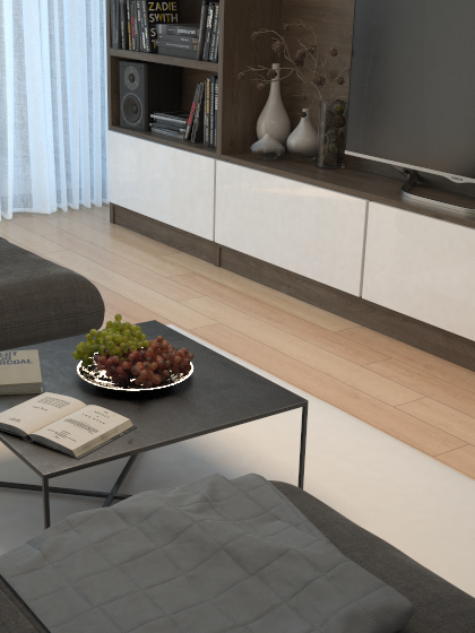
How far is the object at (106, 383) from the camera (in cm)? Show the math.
Edge pixels: (77, 374), (193, 373)
True size ≈ 29.3 cm
Size in the image = sqrt((193 - 77)^2 + (374 - 373)^2) = 116 px
Focal length ≈ 1000 px
Depth = focal length * true size / size in the image = 1000 * 29.3 / 116 = 252.6 cm
